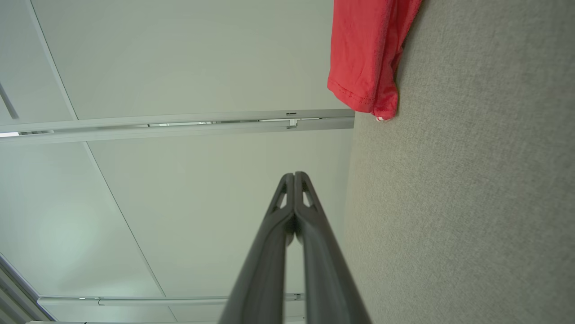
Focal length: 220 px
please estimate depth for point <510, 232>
roughly 120 millimeters
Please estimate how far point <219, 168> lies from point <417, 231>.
roughly 614 millimeters
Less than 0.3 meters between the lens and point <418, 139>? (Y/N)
Y
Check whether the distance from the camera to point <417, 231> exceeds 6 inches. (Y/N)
Y
